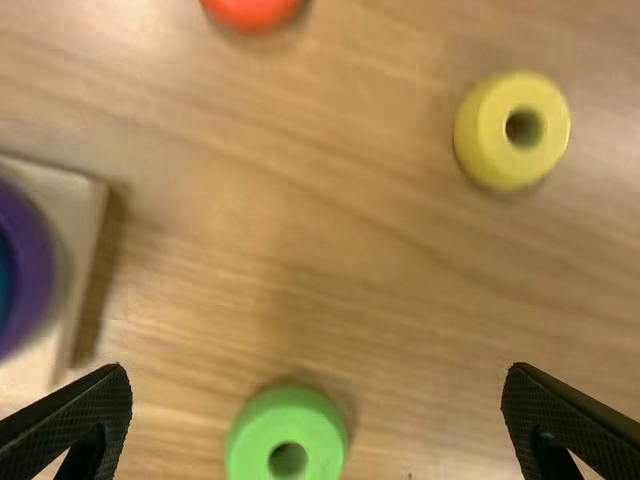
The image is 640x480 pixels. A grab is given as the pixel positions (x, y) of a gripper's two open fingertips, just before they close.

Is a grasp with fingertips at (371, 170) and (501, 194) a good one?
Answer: No

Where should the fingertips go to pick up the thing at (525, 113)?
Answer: [[481, 59], [513, 210]]

